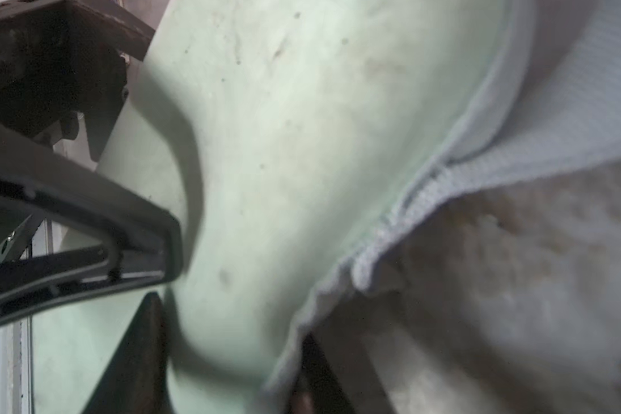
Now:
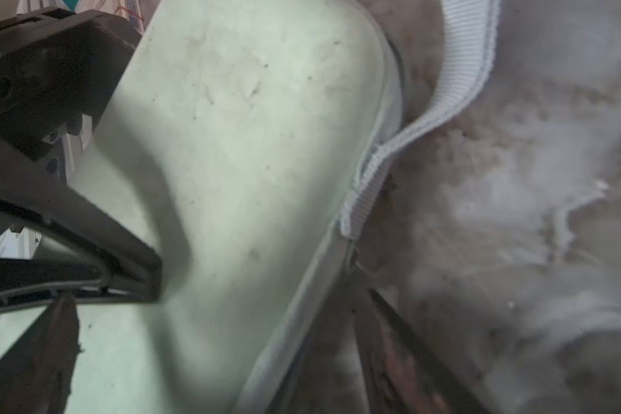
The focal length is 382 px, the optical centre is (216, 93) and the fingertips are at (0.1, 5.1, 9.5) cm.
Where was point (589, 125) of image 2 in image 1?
out of view
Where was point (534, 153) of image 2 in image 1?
[603, 266]
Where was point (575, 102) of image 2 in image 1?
out of view
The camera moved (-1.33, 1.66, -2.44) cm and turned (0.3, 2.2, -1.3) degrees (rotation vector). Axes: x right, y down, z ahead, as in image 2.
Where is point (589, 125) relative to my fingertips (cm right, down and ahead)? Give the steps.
Match in image 1: out of view, so can't triangulate
Depth by eye ≈ 8.9 cm
Right of the camera = (x − centre x) × depth ÷ focal length = (589 − 216) × 8.9 ÷ 382 = 8.7 cm
Down from the camera = (y − centre y) × depth ÷ focal length = (125 − 93) × 8.9 ÷ 382 = 0.7 cm
Offset = (right, down, depth) − fingertips = (8.7, 0.7, 8.9) − (0.1, 5.1, 9.5) = (8.6, -4.4, -0.6) cm
Between the fingers? no
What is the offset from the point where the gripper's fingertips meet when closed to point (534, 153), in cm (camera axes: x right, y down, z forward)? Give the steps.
Match in image 1: (603, 266)
Lens distortion: small
Corrected for the turn = (603, 266) rotated by (-0.3, -2.2, 1.3) degrees = (571, 270)
Shift in y = 270 − 153 = 117 px
Pixels from centre = 270 − 93 = 177 px
Depth = (focal length × move down − pixels from centre × move ahead) ÷ shift = (382 × 1.66 − 177 × (-2.44)) ÷ 117 = (634.12 − (-431.88)) ÷ 117 = 1066 ÷ 117 = 9.1 cm
Right of the camera = (x − centre x) × depth ÷ focal length = (534 − 216) × 9.1 ÷ 382 = 7.6 cm
Down from the camera = (y − centre y) × depth ÷ focal length = (153 − 93) × 9.1 ÷ 382 = 1.4 cm
Offset = (right, down, depth) − fingertips = (7.6, 1.4, 9.1) − (0.1, 5.1, 9.5) = (7.5, -3.7, -0.4) cm
Between the fingers? no
